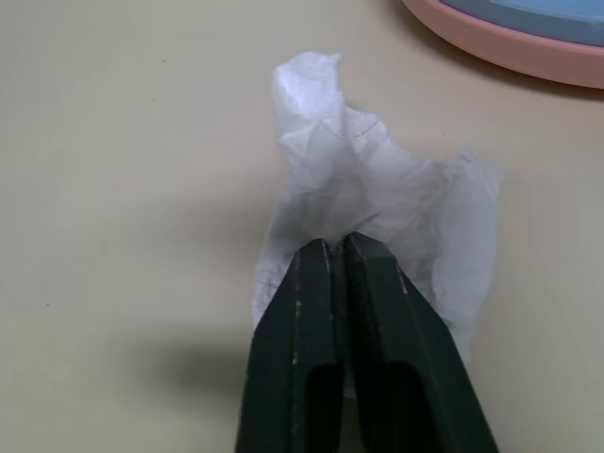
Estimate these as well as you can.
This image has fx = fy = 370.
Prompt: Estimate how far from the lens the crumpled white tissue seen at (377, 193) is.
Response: 10.0 cm

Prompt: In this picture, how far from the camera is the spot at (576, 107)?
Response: 13.3 cm

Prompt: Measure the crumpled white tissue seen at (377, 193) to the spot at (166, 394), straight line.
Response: 7.5 cm

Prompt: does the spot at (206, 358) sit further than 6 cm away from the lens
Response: yep

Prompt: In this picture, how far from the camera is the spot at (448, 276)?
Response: 8.6 cm

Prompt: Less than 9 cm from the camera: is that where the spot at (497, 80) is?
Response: nope

